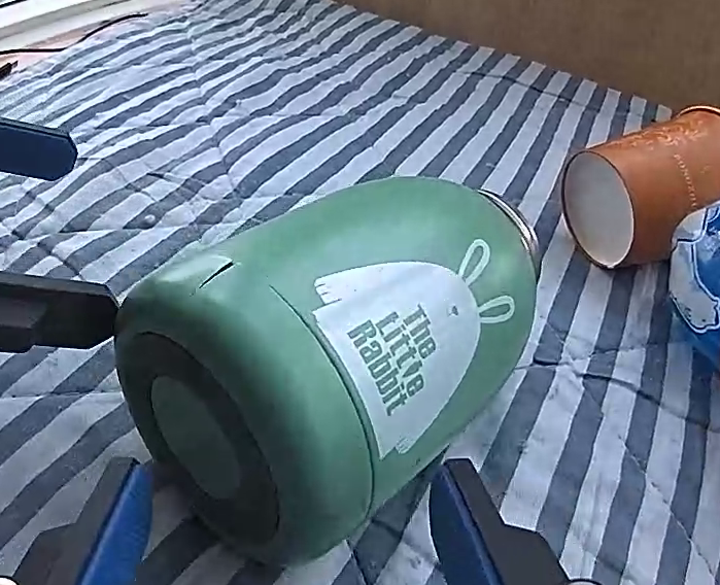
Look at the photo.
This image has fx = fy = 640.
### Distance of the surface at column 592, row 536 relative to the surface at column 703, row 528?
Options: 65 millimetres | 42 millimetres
42 millimetres

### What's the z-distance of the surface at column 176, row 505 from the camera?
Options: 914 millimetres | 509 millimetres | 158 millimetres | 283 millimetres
158 millimetres

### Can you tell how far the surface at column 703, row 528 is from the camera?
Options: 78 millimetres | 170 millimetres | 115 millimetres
170 millimetres

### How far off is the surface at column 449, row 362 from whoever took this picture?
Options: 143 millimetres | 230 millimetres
143 millimetres

